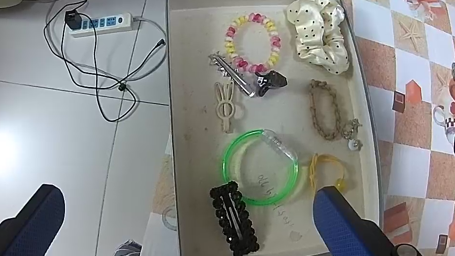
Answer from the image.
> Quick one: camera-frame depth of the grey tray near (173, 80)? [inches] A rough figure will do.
In camera coordinates, the grey tray near (173, 80) has a depth of 12 inches.
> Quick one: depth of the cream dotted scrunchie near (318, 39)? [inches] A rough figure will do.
In camera coordinates, the cream dotted scrunchie near (318, 39) has a depth of 11 inches.
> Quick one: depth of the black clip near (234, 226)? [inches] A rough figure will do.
In camera coordinates, the black clip near (234, 226) has a depth of 11 inches.
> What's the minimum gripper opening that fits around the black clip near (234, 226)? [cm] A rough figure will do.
A gripper closing on the black clip near (234, 226) needs an opening of about 3 centimetres.
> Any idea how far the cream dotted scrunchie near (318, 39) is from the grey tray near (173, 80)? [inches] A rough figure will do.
The distance separating the cream dotted scrunchie near (318, 39) and the grey tray near (173, 80) is roughly 6 inches.
